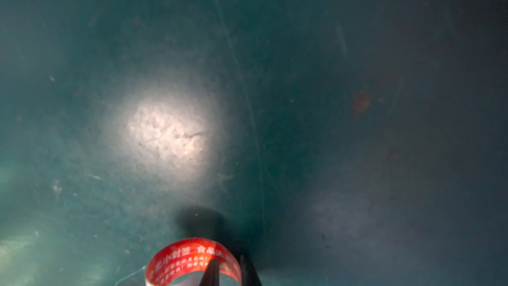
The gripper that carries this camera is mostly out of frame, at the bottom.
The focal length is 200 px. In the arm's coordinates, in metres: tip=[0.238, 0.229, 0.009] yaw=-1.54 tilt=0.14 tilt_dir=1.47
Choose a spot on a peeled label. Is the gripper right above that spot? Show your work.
Peeled label: pixel (183, 259)
Going straight down, the gripper lands at: (226, 269)
Gap right in the image ≈ -0.018 m
Gap up in the image ≈ 0.015 m
Image right, in the arm's axes = (cos(yaw), sin(yaw)) = (cos(-1.54), sin(-1.54)) = (0.031, -1.000)
Image up, in the arm's axes = (-sin(yaw), cos(yaw)) = (1.000, 0.031)
Move = gap right × image right + gap up × image up = -0.018 × (0.031, -1.000) + 0.015 × (1.000, 0.031) = (0.014, 0.018) m
Target = tip + move = (0.238, 0.229) + (0.014, 0.018) = (0.252, 0.247) m
Length of the move = √(0.014² + 0.018²) = 0.023 m
Lined up (within 0.02 m)? 0.023 ≥ 0.02, so no
